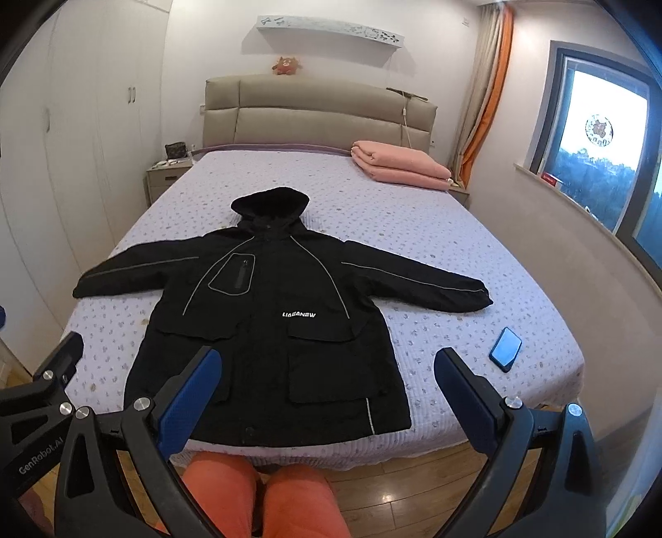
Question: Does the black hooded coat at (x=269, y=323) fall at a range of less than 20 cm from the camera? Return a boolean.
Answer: False

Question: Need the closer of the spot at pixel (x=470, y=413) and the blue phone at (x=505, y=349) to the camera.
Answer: It's the spot at pixel (x=470, y=413).

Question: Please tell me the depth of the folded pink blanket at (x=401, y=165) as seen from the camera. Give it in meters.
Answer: It's roughly 1.356 m from the lens.

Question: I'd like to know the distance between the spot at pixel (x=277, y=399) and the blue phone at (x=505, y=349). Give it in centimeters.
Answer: The distance is about 57.8 cm.

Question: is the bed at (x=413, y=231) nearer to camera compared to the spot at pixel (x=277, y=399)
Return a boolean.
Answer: False

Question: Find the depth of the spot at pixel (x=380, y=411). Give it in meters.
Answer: 0.391 m or so.

